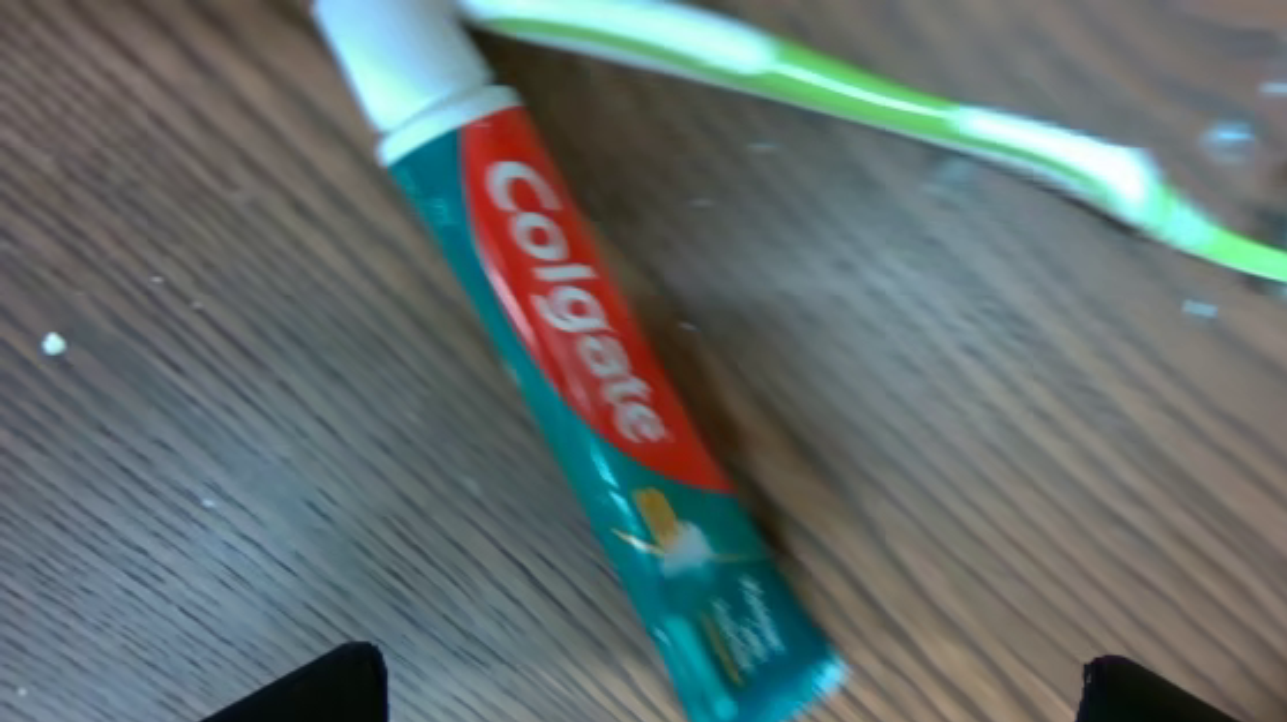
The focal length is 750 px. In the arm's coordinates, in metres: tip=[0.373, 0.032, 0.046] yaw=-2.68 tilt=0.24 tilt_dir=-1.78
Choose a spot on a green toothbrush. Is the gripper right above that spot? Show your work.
Green toothbrush: at (674, 38)
Spot straight below the gripper: (706, 556)
Offset right in the picture ≈ -0.004 m
Offset up in the picture ≈ 0.084 m
Picture right, in the arm's axes = (cos(yaw), sin(yaw)) = (cos(-2.68), sin(-2.68)) = (-0.895, -0.445)
Picture up, in the arm's axes = (-sin(yaw), cos(yaw)) = (0.445, -0.895)
Move = offset right * picture right + offset up * picture up = -0.004 * (-0.895, -0.445) + 0.084 * (0.445, -0.895) = (0.041, -0.073) m
New position = tip + move = (0.373, 0.032) + (0.041, -0.073) = (0.414, -0.041) m
Distance to move = sqrt(0.041^2 + (-0.073)^2) = 0.084 m
Lined up (within 0.02 m)? 0.084 >= 0.02, so no
